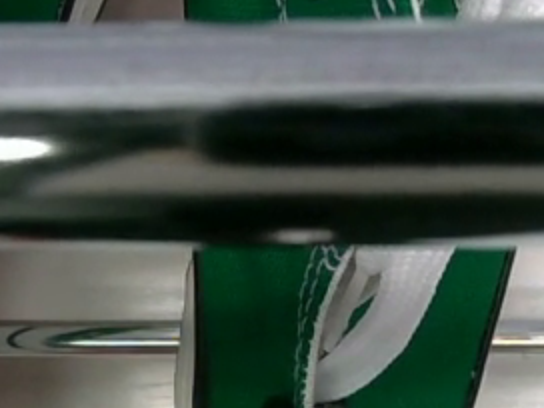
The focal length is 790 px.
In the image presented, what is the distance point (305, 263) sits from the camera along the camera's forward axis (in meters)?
0.14

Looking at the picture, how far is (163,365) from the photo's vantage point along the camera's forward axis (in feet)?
0.73

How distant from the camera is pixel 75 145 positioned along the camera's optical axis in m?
0.08

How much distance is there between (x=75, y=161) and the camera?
7.6 cm

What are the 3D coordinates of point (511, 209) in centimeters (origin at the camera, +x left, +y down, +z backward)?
(-2.2, 0.0, -7.3)

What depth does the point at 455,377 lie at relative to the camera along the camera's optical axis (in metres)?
0.15

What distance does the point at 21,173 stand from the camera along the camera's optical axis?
0.252ft

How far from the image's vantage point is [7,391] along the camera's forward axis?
22.6 centimetres

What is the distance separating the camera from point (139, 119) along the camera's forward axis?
7.5 centimetres

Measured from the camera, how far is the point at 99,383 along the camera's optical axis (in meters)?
0.22
